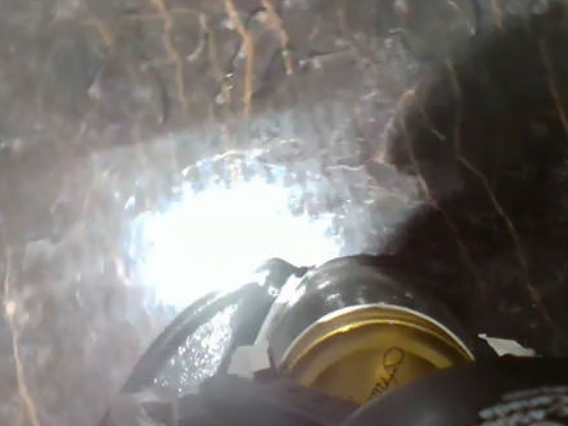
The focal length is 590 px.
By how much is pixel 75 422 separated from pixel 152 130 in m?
0.144

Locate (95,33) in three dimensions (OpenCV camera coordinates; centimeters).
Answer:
(-9.0, -8.6, 28.1)

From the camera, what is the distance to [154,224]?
0.915 feet

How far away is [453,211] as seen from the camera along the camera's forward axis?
0.888 feet

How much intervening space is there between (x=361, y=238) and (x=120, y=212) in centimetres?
11.4

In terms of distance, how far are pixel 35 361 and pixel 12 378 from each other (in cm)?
1.4

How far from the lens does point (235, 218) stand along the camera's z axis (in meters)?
0.276

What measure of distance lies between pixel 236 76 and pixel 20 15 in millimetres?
110

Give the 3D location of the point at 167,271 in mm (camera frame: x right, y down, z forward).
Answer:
(-55, 28, 278)

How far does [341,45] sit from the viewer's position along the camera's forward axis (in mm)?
274

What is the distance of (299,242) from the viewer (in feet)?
0.901

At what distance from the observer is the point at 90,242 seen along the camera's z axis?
0.280m

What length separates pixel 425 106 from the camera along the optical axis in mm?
272

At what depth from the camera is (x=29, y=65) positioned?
28.3cm

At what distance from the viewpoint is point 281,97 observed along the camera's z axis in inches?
10.85

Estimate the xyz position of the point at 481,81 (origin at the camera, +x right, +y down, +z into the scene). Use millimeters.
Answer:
(89, -59, 270)

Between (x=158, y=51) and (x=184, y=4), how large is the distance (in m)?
0.025

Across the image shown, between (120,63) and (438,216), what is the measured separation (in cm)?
16.5
